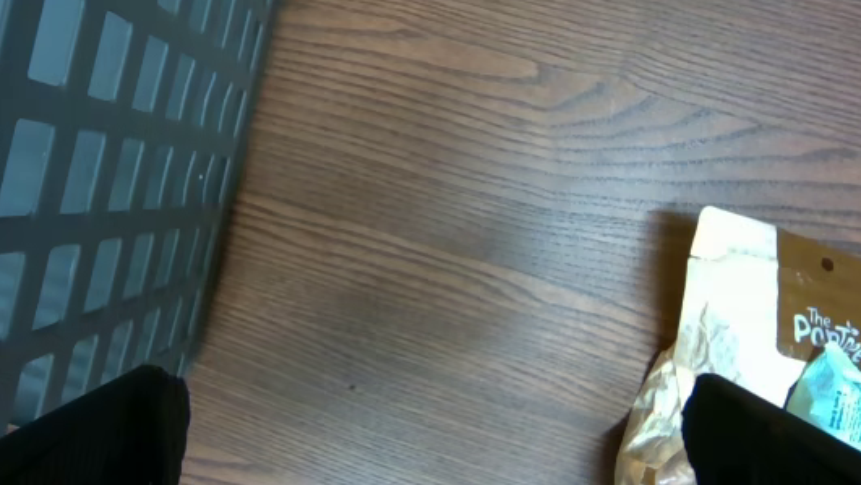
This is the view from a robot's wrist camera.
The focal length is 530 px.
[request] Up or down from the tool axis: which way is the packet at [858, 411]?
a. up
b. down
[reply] b
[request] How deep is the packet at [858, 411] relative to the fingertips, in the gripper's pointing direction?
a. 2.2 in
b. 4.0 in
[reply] b
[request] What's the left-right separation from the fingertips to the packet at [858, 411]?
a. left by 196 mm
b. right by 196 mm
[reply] b
